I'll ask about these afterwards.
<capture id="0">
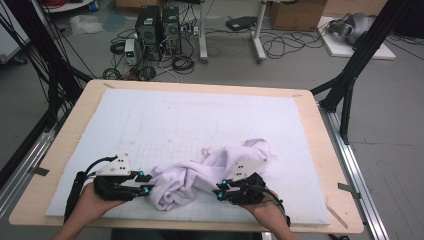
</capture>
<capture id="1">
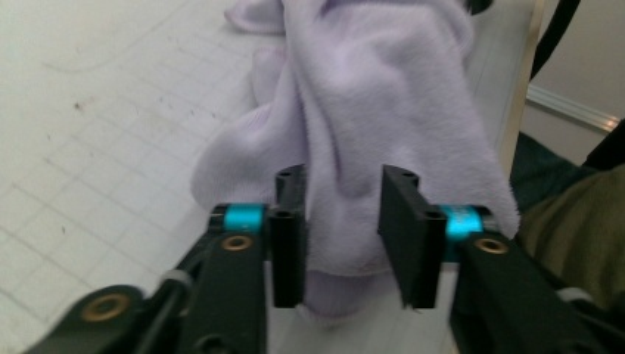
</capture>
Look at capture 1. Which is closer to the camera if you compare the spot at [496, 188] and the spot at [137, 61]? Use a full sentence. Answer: Comparing how far the spot at [496, 188] and the spot at [137, 61] are from the camera, the nearer is the spot at [496, 188].
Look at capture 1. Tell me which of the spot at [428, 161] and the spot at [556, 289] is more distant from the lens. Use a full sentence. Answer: Comparing how far the spot at [428, 161] and the spot at [556, 289] are from the camera, the farther is the spot at [428, 161].
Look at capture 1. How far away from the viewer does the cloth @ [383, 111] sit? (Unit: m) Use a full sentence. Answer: The scene depth at the cloth @ [383, 111] is 0.131 m.
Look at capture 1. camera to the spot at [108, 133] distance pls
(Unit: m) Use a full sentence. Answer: The spot at [108, 133] appears at a camera distance of 0.200 m.
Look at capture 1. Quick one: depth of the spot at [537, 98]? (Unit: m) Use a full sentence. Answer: The distance from the camera to the spot at [537, 98] is 1.215 m.
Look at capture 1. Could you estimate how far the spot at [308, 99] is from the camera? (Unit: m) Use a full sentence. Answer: The camera is separated from the spot at [308, 99] by 0.138 m.
